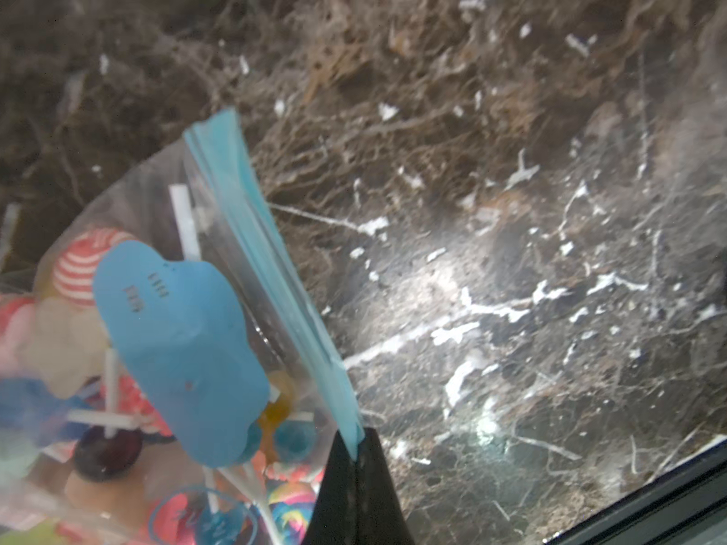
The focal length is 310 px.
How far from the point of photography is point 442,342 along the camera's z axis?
125 mm

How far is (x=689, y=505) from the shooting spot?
7.38 inches

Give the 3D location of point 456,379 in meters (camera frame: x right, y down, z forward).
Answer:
(0.039, 0.042, 0.131)

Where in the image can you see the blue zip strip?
(248, 212)

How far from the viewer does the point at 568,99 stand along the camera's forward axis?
11.0 centimetres

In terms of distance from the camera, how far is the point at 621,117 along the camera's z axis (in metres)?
0.116

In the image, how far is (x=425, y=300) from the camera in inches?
4.66

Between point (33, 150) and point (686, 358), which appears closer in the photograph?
point (33, 150)

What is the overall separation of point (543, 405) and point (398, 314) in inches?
3.43

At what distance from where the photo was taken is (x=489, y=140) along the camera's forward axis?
108 mm

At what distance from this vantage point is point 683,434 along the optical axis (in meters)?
0.172

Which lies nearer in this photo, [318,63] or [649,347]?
[318,63]

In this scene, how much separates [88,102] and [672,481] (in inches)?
12.33

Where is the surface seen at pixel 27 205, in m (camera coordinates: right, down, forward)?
(-0.096, -0.018, 0.084)

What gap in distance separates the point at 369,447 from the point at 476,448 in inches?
3.31

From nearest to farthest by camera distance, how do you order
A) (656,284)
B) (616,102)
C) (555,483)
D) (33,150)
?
(33,150) < (616,102) < (656,284) < (555,483)

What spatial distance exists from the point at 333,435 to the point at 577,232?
0.384 ft

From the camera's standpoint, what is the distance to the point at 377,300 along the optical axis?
0.375 feet

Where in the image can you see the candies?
(77, 278)
